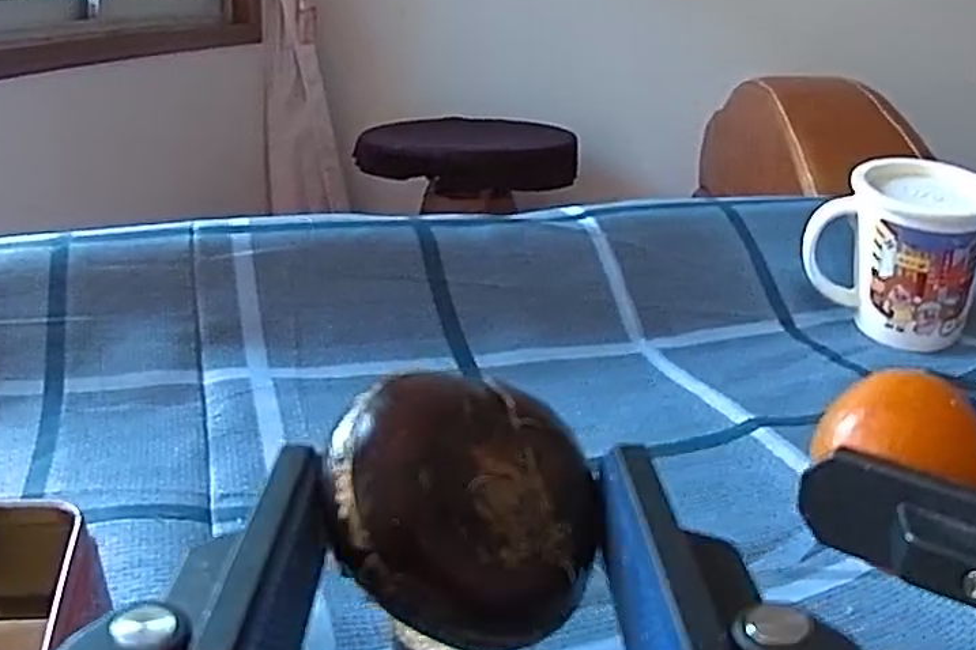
Q1. If the gripper ignored the item closer to the image's bottom edge, which of the cartoon mug or the dark brown oval fruit @ x=466, y=495 would it pick?
A1. the cartoon mug

Q2. If the cartoon mug slid sideways at a constant speed, which way, left or right, would get it out of the photo later?
A2. left

Q3. To move the cartoon mug to the centre of the picture, should it be slid right or left?
A3. left

Q4. A time-of-flight sensor at the camera times light round trips. Which gives the shorter round trip: the dark brown oval fruit @ x=466, y=495 or the cartoon mug?
A4. the dark brown oval fruit

